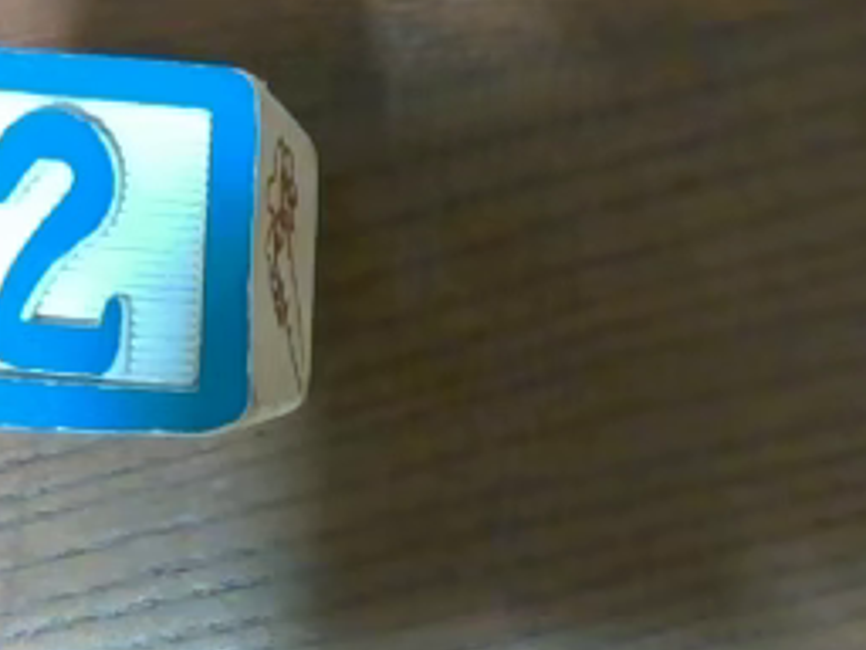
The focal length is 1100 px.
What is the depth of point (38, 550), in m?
0.118
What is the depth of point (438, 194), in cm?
11.8
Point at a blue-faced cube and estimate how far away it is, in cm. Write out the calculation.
Pixel: (99, 181)
Endpoints: (86, 431), (101, 59)
Apparent size = √((101 − 86)² + (431 − 59)²) = 372 px
Physical size ≈ 2.9 cm
Depth = focal length × physical size / apparent size = 1100 × 2.9 / 372 = 8.6 cm
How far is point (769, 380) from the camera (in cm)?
12.3
